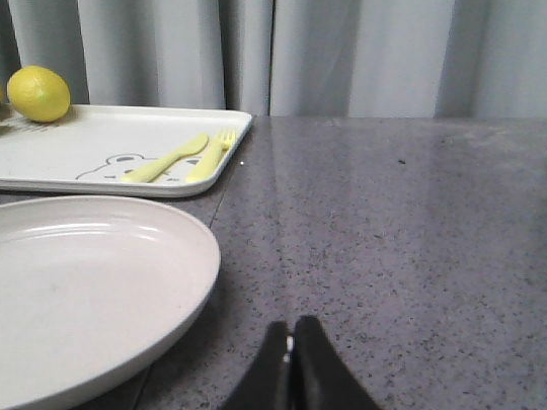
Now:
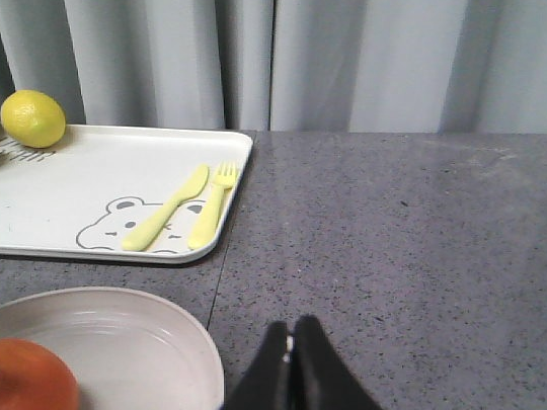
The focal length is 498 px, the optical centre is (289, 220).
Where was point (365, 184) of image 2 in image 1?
[362, 149]
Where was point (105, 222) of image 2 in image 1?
[105, 169]
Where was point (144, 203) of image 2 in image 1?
[143, 158]
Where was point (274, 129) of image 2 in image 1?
[273, 114]
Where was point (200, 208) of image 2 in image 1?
[198, 161]
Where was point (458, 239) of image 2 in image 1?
[456, 184]
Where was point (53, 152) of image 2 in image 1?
[56, 125]
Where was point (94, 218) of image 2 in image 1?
[94, 167]
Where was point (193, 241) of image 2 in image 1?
[191, 178]
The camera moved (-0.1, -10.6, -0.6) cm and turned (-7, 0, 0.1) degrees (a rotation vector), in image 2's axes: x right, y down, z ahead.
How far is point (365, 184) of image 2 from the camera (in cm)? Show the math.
Same point in image 1: (362, 149)
Lens distortion: small
Without the rotation = (362, 149) rotated by (7, 0, -0.1) degrees = (364, 85)
Disparity in y = 85 - 184 = -99 px
Pixels from centre = 85 - 220 = -135 px
Depth = (focal length × move down - pixels from centre × move ahead) / disparity = (498 × (-10.6) - (-135) × (-0.6)) / (-99) = (-5278.8 - 81) / (-99) = -5359.8 / (-99) = 54.1 cm
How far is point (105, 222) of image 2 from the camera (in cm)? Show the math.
Same point in image 1: (105, 169)
Lens distortion: small
Without the rotation = (105, 169) rotated by (7, 0, -0.1) degrees = (101, 107)
Disparity in y = 107 - 222 = -115 px
Pixels from centre = 107 - 220 = -113 px
Depth = (focal length × move down - pixels from centre × move ahead) / disparity = (498 × (-10.6) - (-113) × (-0.6)) / (-115) = (-5278.8 - 67.8) / (-115) = -5346.6 / (-115) = 46.5 cm
